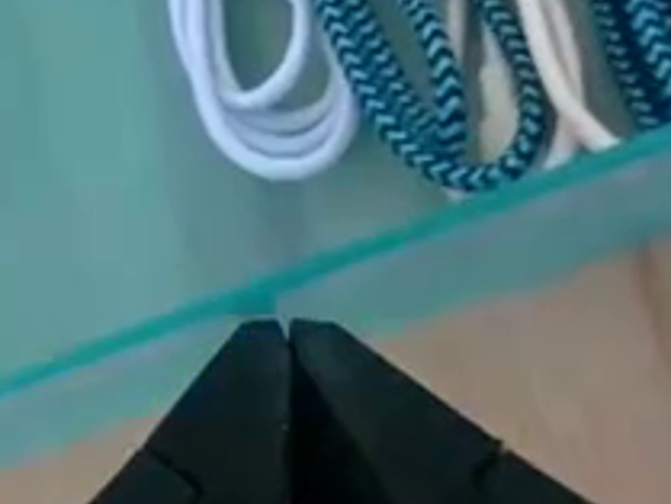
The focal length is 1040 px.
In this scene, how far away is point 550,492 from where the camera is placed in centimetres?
7.2

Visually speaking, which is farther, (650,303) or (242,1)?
(242,1)

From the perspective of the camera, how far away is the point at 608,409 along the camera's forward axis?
6.65 inches

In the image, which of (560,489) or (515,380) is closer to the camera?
(560,489)

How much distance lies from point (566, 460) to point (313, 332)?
80 mm

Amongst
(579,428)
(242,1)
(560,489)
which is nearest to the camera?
(560,489)

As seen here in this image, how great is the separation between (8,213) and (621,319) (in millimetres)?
133

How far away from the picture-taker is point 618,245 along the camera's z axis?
6.71 inches

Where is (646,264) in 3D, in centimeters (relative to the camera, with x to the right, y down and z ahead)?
(4.7, 0.2, 17.1)

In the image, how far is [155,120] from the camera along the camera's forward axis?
21.8 centimetres

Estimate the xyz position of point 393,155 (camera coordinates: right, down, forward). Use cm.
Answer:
(1.0, -1.8, 19.3)

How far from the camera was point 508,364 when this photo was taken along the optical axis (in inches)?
6.92

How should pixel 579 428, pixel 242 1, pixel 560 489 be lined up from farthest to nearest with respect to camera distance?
1. pixel 242 1
2. pixel 579 428
3. pixel 560 489

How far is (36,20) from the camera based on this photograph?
232 mm

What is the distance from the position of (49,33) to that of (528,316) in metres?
0.125

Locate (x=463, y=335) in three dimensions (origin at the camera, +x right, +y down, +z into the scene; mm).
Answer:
(20, 14, 179)

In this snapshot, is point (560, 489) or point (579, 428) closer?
point (560, 489)

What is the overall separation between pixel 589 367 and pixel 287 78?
0.242ft

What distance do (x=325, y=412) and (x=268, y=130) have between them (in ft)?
0.391

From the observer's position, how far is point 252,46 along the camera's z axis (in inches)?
8.18

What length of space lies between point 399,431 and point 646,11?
0.372 feet

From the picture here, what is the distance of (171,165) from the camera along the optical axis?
215mm

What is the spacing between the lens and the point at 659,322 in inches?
6.65
